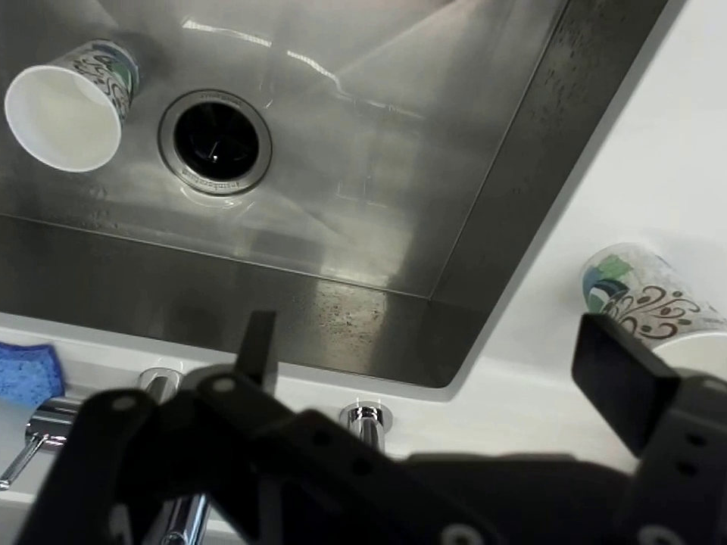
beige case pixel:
No beige case in view
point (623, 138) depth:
390 mm
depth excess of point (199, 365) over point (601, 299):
96 mm
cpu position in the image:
No cpu visible
